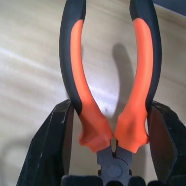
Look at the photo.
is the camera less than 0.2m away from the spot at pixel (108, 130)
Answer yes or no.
yes
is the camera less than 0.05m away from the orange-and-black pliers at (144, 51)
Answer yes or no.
no
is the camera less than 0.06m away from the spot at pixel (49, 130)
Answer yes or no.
no
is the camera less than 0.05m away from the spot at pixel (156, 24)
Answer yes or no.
no
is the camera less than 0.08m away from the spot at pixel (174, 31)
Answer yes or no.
no
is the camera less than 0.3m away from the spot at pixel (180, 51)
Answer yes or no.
yes
